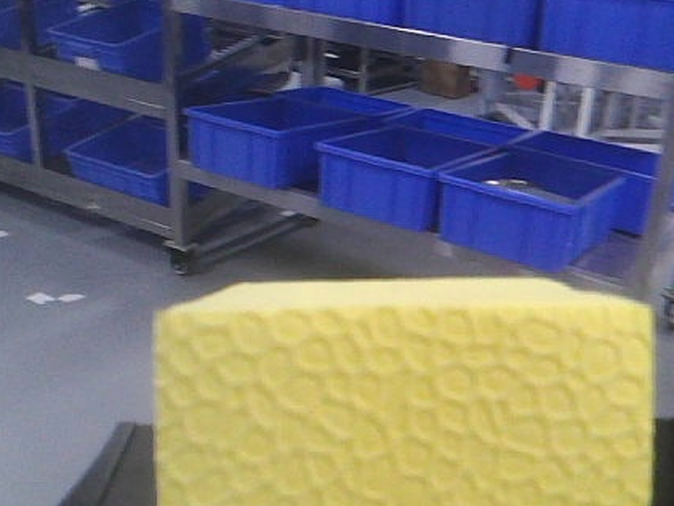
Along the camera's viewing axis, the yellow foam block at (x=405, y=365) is 8 cm out.
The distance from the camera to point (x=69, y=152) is 282 cm.
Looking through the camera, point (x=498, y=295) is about 8 cm away.
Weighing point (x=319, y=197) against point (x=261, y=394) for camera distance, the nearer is point (x=261, y=394).
